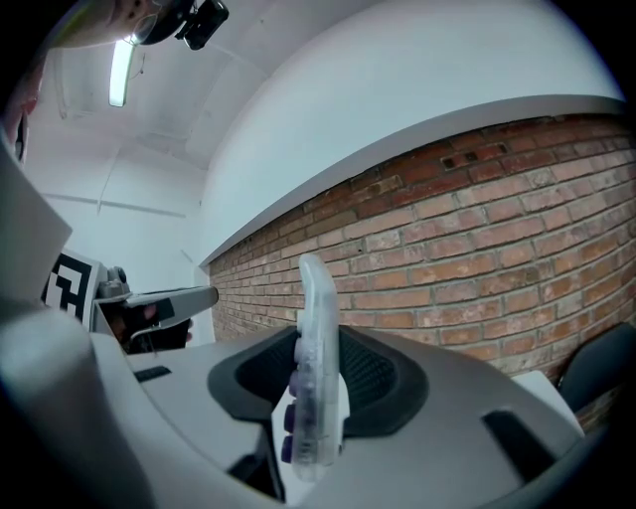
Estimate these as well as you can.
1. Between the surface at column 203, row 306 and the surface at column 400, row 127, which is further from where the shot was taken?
surface at column 400, row 127
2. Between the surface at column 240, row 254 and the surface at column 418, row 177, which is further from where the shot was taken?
surface at column 240, row 254
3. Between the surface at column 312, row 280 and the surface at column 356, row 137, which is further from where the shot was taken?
surface at column 356, row 137
